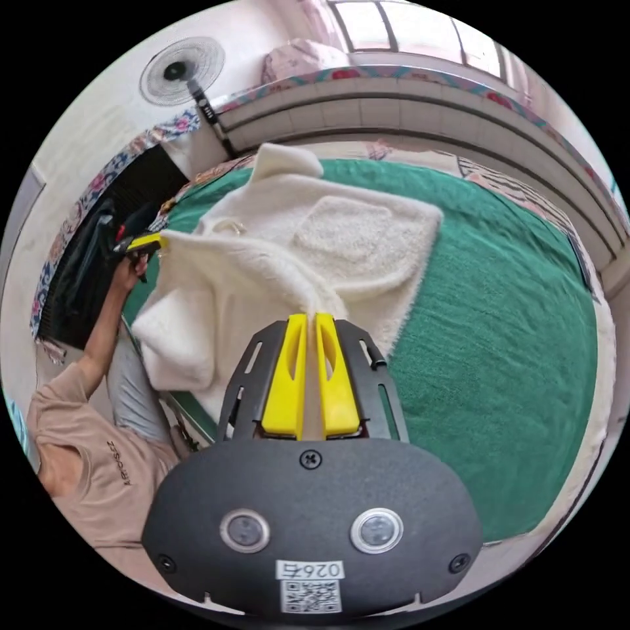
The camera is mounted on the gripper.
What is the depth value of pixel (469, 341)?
About 9.0 inches.
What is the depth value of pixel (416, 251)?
About 10.5 inches.
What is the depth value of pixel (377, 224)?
About 12.5 inches.
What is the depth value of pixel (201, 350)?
About 11.2 inches.
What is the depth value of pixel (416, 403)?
About 8.8 inches.
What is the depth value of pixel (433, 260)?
About 11.3 inches.
